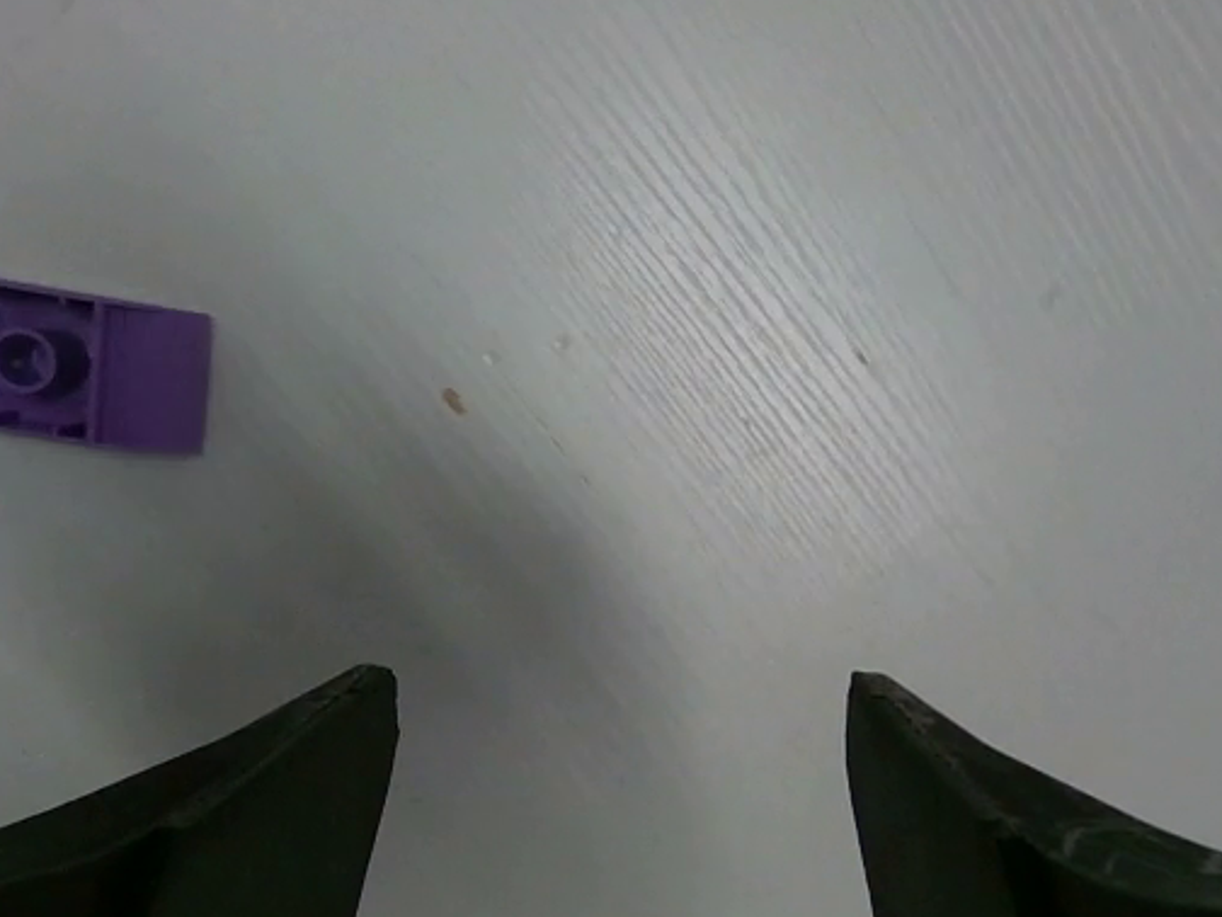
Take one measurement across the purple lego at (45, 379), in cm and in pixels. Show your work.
Real size ≈ 3.1 cm
Endpoints: (37, 436), (59, 292)
Size in pixels = √((59 - 37)² + (436 - 292)²) = 146 px
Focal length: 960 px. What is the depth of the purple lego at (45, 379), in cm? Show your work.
Distance from the camera = focal length · real size / size in pixels = 960 · 3.1 / 146 = 20.4 cm
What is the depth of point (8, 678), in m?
0.231
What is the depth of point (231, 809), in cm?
9.2
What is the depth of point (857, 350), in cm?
23.8
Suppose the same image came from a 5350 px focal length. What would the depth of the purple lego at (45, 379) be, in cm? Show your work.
Distance from the camera = focal length · real size / size in pixels = 5350 · 3.1 / 146 = 113.6 cm
